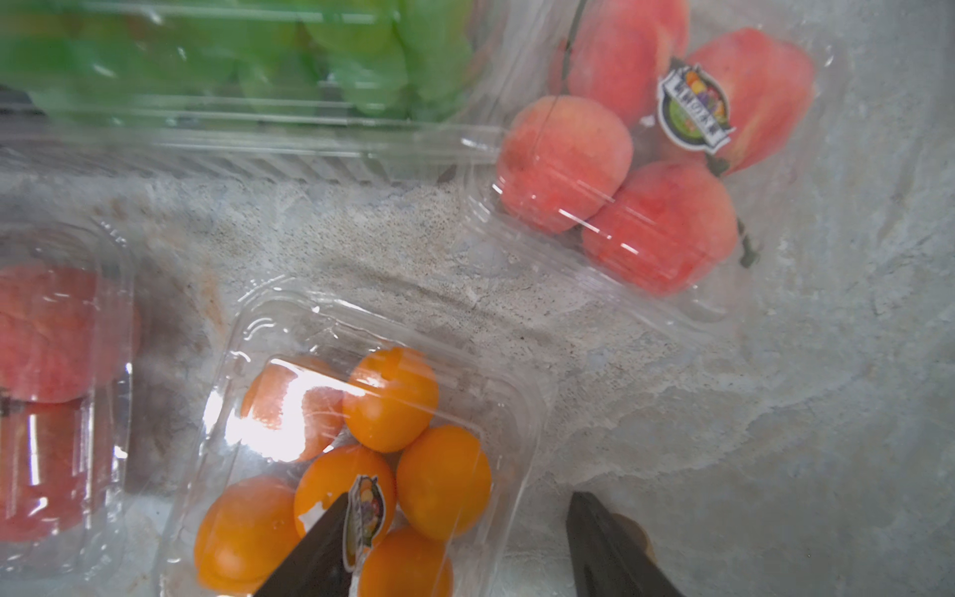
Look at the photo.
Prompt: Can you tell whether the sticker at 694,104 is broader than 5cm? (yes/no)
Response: no

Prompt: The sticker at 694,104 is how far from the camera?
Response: 10.2cm

